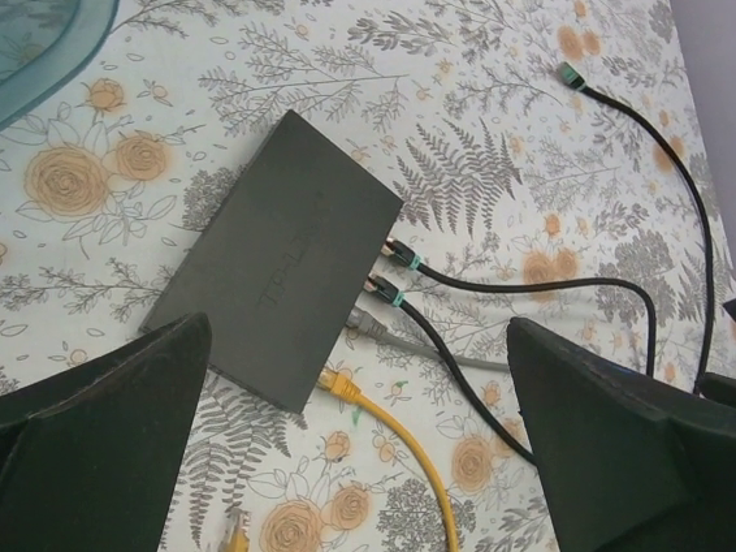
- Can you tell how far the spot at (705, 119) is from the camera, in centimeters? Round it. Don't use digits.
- sixty-nine centimetres
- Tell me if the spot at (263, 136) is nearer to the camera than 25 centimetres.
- no
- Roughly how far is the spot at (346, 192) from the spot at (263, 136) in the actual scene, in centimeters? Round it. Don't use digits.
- seven centimetres
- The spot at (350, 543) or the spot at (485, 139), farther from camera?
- the spot at (485, 139)
